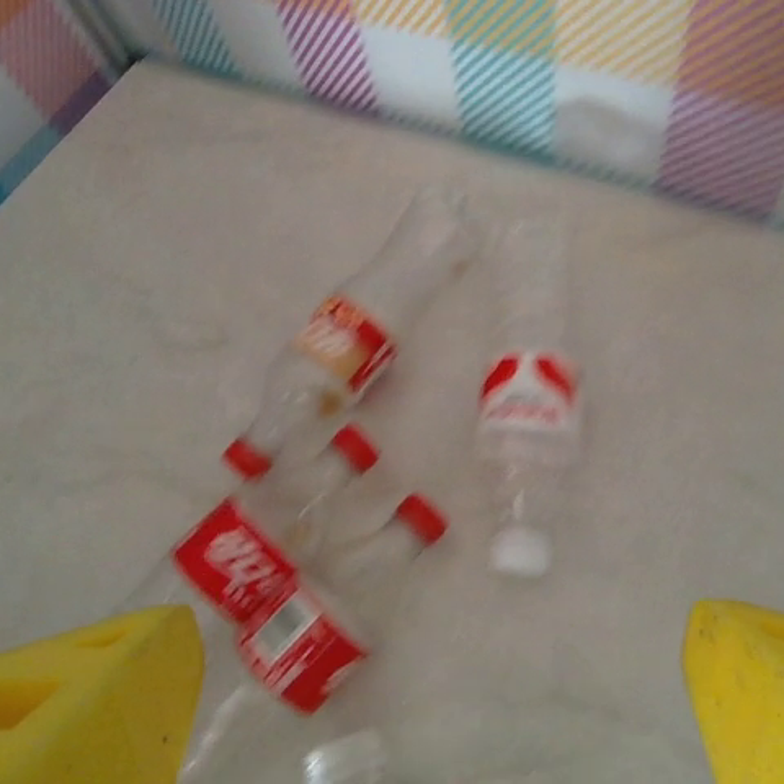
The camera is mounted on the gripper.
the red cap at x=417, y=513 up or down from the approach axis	Down
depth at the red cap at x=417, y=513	36.9cm
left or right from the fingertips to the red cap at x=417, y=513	Left
